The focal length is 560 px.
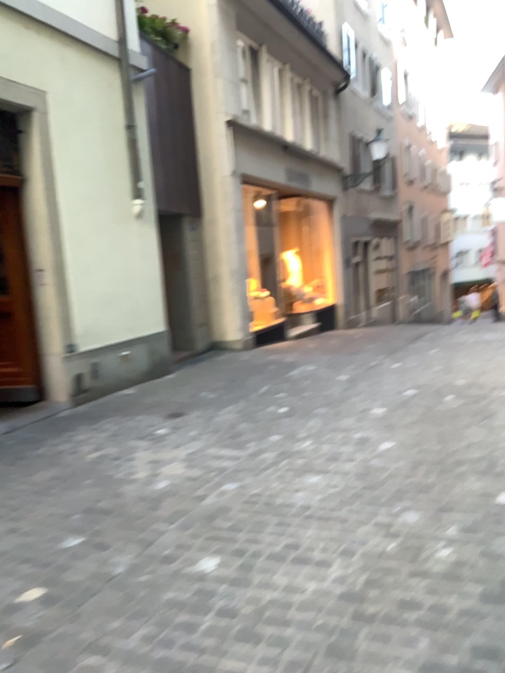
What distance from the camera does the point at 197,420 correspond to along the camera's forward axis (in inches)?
195

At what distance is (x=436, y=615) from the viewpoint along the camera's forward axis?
2.05 metres

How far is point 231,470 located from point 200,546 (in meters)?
1.02

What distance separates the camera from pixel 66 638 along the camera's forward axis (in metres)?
2.10

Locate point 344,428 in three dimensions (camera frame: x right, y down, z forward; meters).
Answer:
(0.75, 0.80, 4.52)

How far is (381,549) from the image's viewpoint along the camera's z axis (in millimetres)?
2527

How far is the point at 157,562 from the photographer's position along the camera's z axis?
2.58 meters

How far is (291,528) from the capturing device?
9.23ft

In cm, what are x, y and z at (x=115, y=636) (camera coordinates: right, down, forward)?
(-50, 114, 209)

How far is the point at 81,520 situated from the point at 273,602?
4.29 ft

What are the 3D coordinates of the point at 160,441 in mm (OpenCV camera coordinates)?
(-706, 875, 4379)

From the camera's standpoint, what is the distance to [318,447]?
4.09 meters

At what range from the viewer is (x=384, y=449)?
391 centimetres

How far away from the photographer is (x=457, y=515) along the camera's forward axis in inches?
111

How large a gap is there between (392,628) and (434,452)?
194 cm

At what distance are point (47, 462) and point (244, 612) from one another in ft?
7.47
